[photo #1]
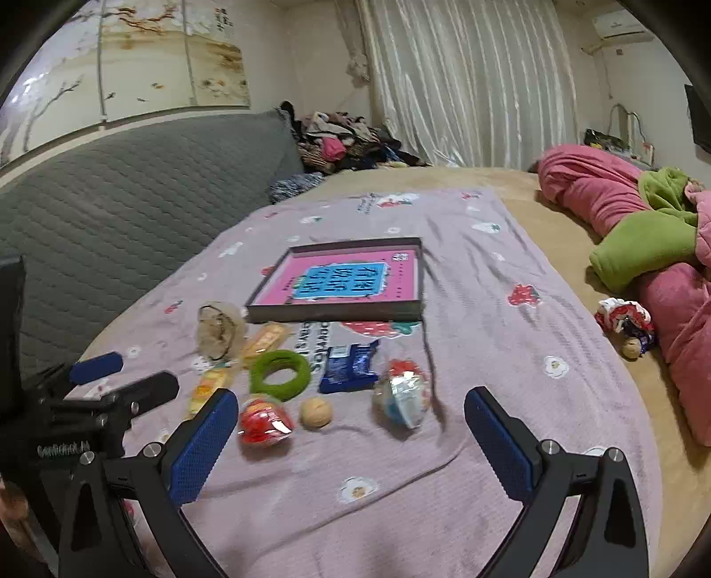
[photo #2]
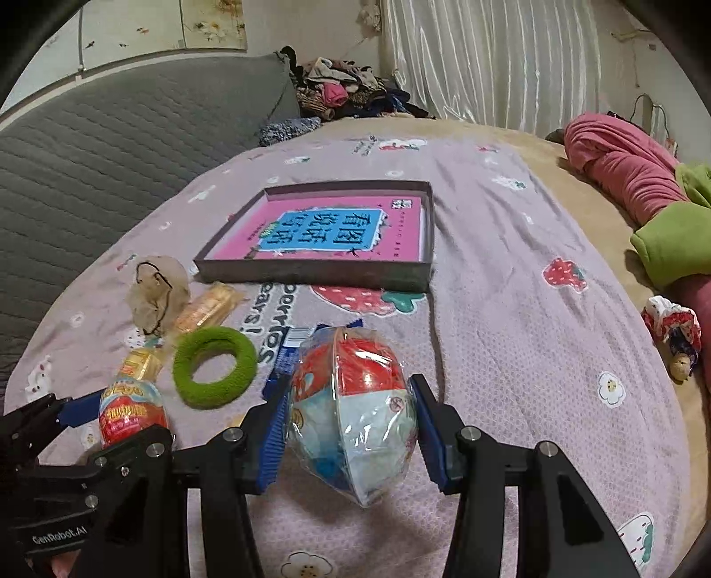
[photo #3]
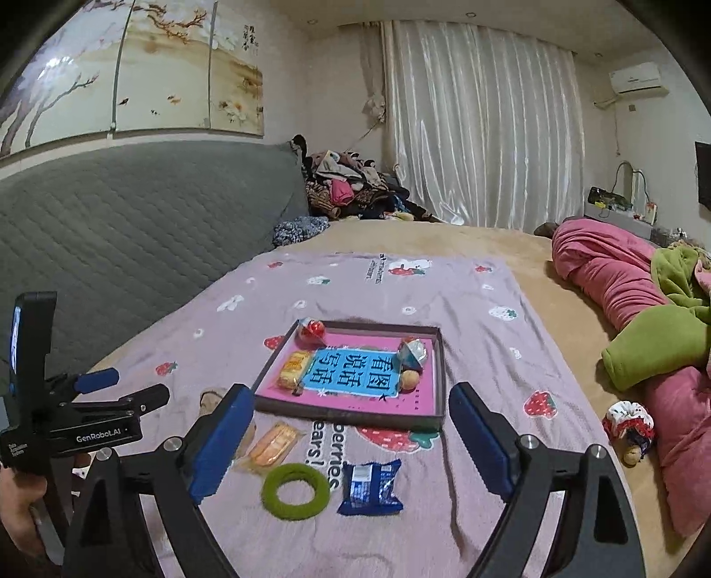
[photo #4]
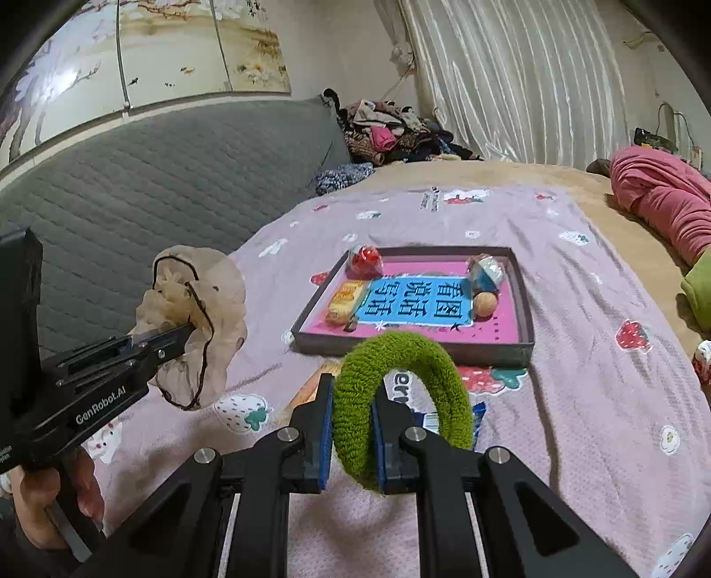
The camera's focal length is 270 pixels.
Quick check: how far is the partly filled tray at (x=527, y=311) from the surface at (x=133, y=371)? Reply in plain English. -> I get 376 mm.
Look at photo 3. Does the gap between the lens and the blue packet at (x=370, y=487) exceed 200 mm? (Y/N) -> Y
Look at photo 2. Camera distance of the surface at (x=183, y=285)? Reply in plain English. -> 269 mm or so.
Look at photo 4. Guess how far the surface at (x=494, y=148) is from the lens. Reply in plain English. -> About 1836 mm.
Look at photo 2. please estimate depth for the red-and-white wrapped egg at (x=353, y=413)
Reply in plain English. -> Somewhere near 83 mm.
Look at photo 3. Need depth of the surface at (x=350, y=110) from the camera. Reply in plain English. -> Estimated at 2237 mm.
